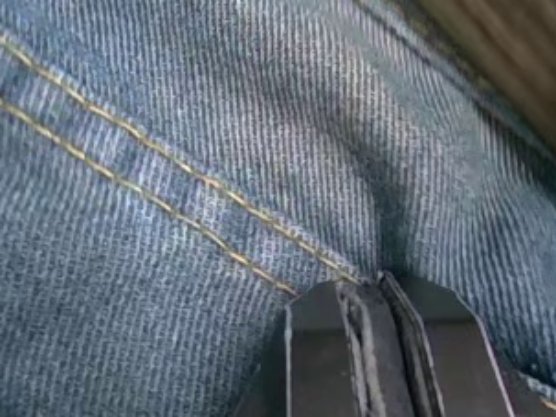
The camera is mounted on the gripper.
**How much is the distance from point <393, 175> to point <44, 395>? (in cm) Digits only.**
5.3

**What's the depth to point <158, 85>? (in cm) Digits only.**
9.6

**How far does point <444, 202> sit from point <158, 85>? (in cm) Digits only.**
4.1

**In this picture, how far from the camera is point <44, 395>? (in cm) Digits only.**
8.6

